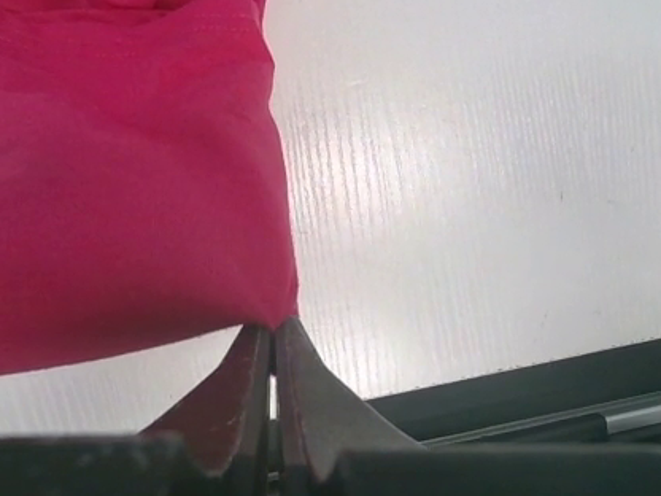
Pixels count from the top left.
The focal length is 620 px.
What's the z-distance of the spot at pixel (54, 350) from the camera? Roughly is fine.
Answer: About 0.14 m.
Say whether the spot at pixel (8, 23) is located less than 0.4 m from the camera that shot this. (yes/no)
Answer: Yes.
Quick sanity check: the spot at pixel (77, 10) more than 0.13 m out from the camera? (yes/no)
Answer: Yes.
what is distance of the spot at pixel (43, 7) to the camera
Roughly is fine.
Answer: About 0.27 m.
Quick one: depth of the spot at pixel (251, 91)? Roughly is fine.
Answer: About 0.29 m.
How distant is the spot at pixel (251, 91) from the spot at pixel (43, 7)? Roughly is fine.
Answer: About 0.10 m.
How far is the spot at pixel (514, 189) from me, looking through this camera? Roughly is fine.
Answer: About 0.34 m.
